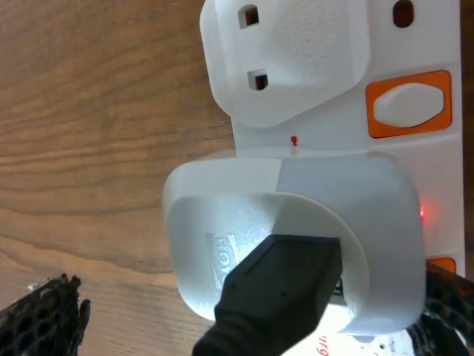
* **end effector to the white adapter at pixel 334,70 axial:** 0.9 inches
* **lateral move to align with the white adapter at pixel 334,70:** right by 1.2 inches
